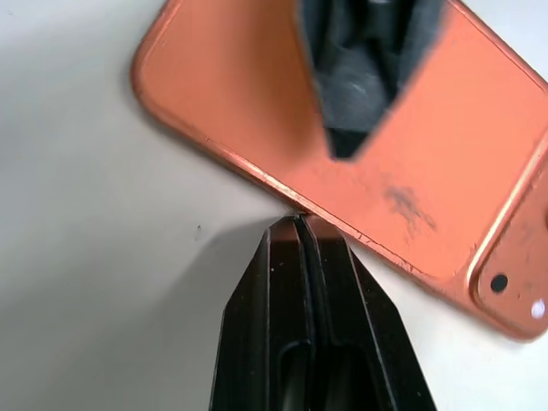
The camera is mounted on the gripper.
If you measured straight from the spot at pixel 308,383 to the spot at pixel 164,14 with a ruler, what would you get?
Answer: roughly 8.9cm
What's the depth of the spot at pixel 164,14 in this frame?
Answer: roughly 8.8cm
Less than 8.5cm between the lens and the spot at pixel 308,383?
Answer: yes
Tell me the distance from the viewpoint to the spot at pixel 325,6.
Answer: roughly 7.4cm
